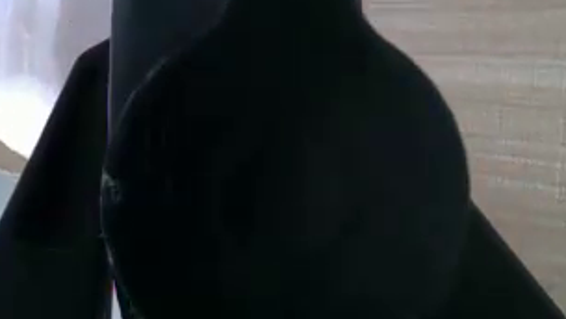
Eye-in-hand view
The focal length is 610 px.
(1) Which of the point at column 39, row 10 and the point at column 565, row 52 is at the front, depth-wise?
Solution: point at column 565, row 52
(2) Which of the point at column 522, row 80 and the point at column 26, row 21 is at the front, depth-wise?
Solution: point at column 522, row 80
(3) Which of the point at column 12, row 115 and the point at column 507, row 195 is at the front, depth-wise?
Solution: point at column 507, row 195
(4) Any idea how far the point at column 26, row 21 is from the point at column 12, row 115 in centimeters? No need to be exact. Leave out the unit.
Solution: 10
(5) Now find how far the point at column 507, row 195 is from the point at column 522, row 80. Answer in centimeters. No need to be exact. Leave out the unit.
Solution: 6
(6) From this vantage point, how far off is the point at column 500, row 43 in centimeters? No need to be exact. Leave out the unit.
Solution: 38
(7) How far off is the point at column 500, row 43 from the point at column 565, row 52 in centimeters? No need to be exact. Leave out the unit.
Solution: 3
